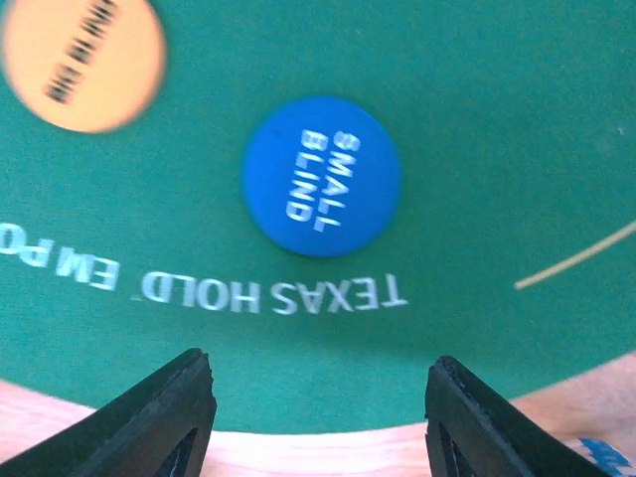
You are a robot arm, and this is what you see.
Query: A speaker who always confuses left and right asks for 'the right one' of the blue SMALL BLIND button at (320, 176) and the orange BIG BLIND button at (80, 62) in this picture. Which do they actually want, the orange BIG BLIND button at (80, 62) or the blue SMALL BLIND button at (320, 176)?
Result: the orange BIG BLIND button
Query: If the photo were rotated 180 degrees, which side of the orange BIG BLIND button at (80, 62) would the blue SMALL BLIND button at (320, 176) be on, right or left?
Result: left
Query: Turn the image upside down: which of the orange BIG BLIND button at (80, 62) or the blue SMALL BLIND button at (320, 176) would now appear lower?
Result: the orange BIG BLIND button
